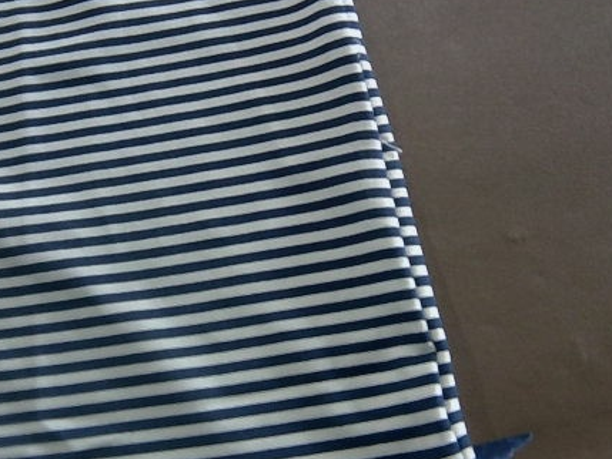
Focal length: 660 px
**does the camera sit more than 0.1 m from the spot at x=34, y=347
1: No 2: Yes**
2: Yes

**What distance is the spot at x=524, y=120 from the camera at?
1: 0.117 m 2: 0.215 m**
2: 0.215 m

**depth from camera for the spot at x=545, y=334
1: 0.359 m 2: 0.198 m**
2: 0.198 m

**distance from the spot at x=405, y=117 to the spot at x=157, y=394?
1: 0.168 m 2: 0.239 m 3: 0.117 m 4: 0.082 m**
3: 0.117 m

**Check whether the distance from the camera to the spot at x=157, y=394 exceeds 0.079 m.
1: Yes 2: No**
1: Yes

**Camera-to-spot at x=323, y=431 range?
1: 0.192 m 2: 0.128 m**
1: 0.192 m

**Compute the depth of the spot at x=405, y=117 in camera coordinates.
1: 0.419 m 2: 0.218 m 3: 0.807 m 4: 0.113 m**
2: 0.218 m

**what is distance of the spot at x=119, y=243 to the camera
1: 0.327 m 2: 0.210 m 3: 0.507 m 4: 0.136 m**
2: 0.210 m

